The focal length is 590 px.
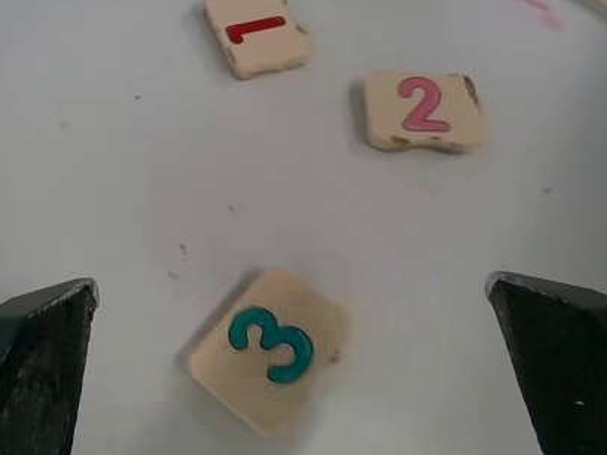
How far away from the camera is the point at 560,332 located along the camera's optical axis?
0.087 m

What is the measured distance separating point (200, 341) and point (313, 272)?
3.4cm

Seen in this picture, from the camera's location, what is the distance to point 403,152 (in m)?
0.176

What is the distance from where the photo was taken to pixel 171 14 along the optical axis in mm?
187

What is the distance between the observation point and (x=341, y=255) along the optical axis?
156mm

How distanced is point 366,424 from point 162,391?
4.7 centimetres

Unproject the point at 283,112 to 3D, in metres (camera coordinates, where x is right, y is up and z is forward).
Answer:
(-0.006, 0.034, 0.176)

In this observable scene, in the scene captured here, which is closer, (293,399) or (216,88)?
(293,399)

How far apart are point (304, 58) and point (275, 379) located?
103mm

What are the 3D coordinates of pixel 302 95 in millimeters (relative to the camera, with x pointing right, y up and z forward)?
(-1, 40, 180)

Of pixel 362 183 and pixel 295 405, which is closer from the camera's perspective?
pixel 295 405

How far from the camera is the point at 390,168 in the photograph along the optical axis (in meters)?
0.172

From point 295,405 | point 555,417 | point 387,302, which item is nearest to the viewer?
point 555,417

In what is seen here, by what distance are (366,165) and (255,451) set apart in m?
0.084

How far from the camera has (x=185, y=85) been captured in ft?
0.571

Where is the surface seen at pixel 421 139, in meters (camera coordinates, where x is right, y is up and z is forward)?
(0.034, 0.025, 0.174)

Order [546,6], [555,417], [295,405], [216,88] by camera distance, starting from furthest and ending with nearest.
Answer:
[546,6], [216,88], [295,405], [555,417]

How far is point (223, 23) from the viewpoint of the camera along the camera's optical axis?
187 mm

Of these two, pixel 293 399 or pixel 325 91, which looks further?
pixel 325 91

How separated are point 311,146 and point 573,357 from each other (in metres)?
0.103

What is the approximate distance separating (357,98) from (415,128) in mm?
21

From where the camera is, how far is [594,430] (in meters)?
0.079

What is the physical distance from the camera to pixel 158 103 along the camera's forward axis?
16.9 centimetres
